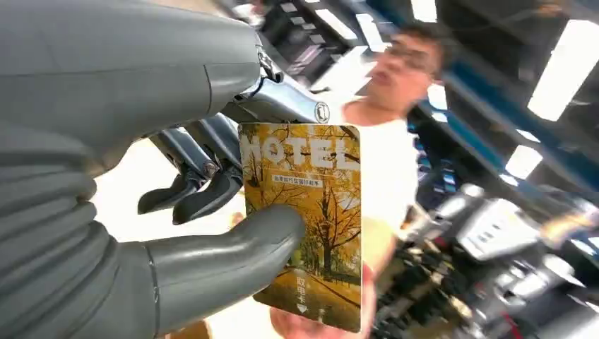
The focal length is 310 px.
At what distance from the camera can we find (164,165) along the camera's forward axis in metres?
0.54

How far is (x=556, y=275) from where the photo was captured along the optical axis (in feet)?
5.11

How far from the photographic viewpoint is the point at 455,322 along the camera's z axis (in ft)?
6.24

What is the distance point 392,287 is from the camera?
219.6cm

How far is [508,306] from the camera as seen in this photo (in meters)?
1.62

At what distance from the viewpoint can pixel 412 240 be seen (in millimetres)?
2171

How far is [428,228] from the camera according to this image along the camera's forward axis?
2.08 metres
